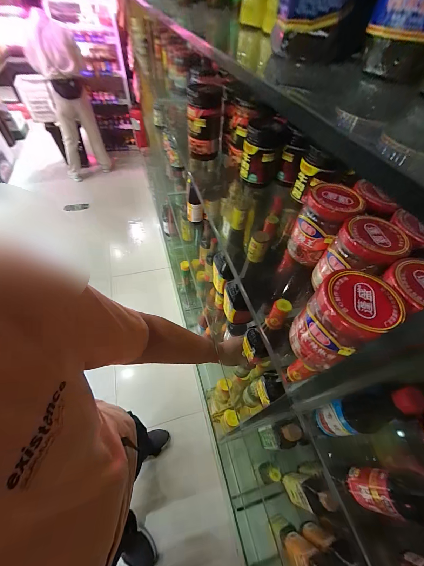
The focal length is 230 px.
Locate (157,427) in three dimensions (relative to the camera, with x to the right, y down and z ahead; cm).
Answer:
(-31.3, 83.7, 129.8)

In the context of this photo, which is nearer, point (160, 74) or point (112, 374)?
point (160, 74)

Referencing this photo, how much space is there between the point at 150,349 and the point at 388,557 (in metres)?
0.552

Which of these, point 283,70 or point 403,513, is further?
point 403,513

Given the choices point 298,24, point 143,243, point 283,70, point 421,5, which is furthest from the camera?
point 143,243

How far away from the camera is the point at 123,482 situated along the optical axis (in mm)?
377

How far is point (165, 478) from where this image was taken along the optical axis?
3.877 feet

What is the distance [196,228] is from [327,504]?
1019mm

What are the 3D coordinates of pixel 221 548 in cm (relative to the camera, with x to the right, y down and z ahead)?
(4.1, 118.6, 98.9)

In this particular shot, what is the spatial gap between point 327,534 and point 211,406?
686 millimetres

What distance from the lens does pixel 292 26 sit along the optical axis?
205mm

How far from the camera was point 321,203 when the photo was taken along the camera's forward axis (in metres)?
0.263

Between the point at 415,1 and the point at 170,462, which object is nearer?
the point at 415,1

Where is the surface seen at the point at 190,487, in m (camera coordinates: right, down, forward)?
(-0.108, 1.052, 1.146)

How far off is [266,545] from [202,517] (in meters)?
0.344

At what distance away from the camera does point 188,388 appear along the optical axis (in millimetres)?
1393

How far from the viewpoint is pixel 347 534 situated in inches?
19.45

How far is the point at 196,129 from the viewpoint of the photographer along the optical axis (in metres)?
0.444

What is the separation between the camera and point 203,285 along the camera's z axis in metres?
1.176

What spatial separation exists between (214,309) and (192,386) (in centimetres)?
58.2

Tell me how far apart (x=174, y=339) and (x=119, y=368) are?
1135 mm

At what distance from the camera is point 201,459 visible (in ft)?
3.974

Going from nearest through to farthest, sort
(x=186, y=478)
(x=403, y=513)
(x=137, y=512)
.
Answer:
(x=403, y=513) → (x=137, y=512) → (x=186, y=478)
